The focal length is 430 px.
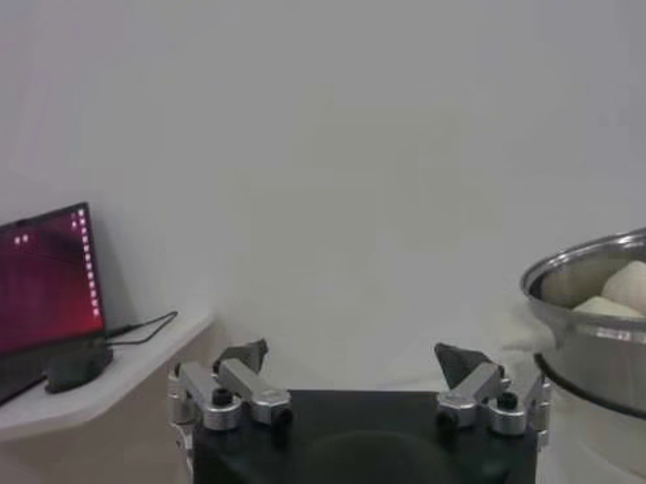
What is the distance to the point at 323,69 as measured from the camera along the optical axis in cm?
70.7

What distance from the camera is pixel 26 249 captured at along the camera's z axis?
0.798 metres

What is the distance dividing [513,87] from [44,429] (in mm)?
764

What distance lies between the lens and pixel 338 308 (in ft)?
2.465

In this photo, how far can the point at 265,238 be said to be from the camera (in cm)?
75.9

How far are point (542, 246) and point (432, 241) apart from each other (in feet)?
0.570

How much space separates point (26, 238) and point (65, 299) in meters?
0.137

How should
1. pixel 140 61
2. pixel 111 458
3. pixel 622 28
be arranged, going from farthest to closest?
pixel 111 458 > pixel 140 61 > pixel 622 28

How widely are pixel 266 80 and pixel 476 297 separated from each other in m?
0.503

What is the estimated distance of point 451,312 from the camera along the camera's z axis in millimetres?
717

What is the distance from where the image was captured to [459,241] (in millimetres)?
701

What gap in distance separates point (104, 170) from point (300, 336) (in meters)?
0.466

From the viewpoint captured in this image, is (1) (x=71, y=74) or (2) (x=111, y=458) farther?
(2) (x=111, y=458)

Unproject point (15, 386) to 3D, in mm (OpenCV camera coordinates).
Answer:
(-423, 198, 602)

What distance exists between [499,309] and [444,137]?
0.296 meters

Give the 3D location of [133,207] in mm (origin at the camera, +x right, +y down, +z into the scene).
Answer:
(-343, -63, 795)

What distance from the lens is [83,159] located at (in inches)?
31.55

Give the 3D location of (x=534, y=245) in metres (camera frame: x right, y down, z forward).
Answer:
(0.340, 0.005, 0.680)

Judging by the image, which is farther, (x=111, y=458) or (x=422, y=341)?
(x=111, y=458)

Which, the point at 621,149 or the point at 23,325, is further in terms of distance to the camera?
the point at 23,325

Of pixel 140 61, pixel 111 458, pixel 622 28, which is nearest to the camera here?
pixel 622 28

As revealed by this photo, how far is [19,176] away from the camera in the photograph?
0.828 metres

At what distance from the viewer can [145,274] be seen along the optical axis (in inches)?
31.72
